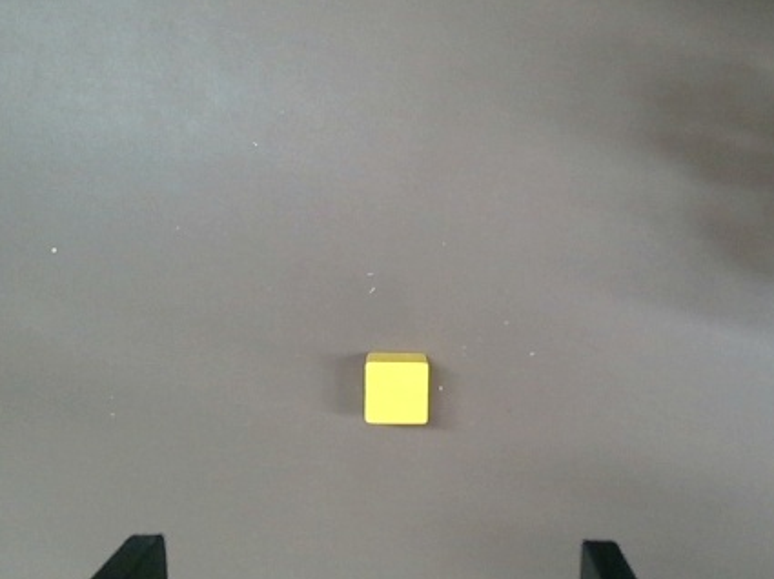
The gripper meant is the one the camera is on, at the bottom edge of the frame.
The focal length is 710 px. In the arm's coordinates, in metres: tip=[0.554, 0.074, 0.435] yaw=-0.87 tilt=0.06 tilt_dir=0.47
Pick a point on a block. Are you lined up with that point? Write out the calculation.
Block: at (396, 379)
Going straight down, the gripper lands at: (402, 342)
Gap right in the picture ≈ -0.005 m
Gap up in the picture ≈ -0.023 m
Picture right, in the arm's axes = (cos(yaw), sin(yaw)) = (cos(-0.87), sin(-0.87)) = (0.645, -0.764)
Picture up, in the arm's axes = (-sin(yaw), cos(yaw)) = (0.764, 0.645)
Move = gap right × picture right + gap up × picture up = -0.005 × (0.645, -0.764) + (-0.023) × (0.764, 0.645) = (-0.021, -0.011) m
Target = tip + move = (0.554, 0.074) + (-0.021, -0.011) = (0.533, 0.063) m
Length of the move = √((-0.021)² + (-0.011)²) = 0.024 m
Lined up (within 0.02 m)? 0.024 ≥ 0.02, so no
